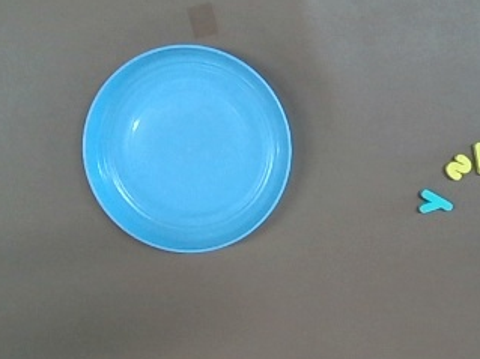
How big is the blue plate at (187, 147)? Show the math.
Actual span ≈ 19.8 cm
Edges: (113, 74), (262, 223)
Span in pixels = sqrt((262 - 113)^2 + (223 - 74)^2) = 211 px
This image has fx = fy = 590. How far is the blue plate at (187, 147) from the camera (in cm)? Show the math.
Depth = focal length * actual span / span in pixels = 590 * 19.8 / 211 = 55.4 cm
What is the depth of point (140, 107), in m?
0.564
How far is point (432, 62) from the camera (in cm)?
57.0
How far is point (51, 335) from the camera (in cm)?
60.3
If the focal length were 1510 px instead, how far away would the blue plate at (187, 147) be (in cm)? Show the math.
Depth = focal length * actual span / span in pixels = 1510 * 19.8 / 211 = 141.7 cm
